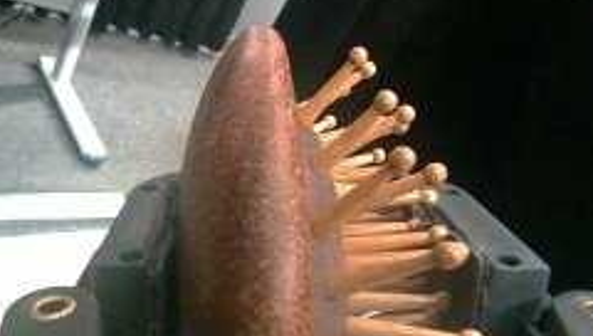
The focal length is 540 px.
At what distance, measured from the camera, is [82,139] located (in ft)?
4.72

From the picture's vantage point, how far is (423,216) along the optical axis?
0.10 m

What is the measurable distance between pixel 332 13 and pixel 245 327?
4.364ft

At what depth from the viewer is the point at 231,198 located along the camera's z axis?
0.08 metres

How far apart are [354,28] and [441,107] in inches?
10.98

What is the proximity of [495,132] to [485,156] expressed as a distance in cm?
5.7

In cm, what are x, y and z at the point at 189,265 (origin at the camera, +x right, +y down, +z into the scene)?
(-1.6, 1.5, 7.9)

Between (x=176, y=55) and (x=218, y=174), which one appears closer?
(x=218, y=174)

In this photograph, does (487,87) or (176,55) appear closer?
(487,87)

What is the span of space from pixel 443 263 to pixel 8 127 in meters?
1.53

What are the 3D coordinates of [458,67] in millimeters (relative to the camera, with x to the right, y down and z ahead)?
(367, -227, 1287)

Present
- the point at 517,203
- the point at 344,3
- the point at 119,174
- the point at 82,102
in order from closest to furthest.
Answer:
the point at 517,203
the point at 344,3
the point at 119,174
the point at 82,102

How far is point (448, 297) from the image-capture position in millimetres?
88

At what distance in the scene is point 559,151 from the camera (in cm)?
112.0

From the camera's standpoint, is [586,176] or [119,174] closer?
[586,176]

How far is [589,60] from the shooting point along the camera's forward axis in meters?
1.09

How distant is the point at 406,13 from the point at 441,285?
1.35 meters

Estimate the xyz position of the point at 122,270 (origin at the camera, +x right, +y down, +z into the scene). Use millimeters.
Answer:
(-26, 15, 77)

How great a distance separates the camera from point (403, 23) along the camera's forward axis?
54.10 inches

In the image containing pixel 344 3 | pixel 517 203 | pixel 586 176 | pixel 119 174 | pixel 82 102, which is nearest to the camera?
pixel 586 176

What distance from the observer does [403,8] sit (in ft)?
4.46

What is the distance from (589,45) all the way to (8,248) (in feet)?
3.59

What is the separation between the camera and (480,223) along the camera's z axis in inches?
3.74
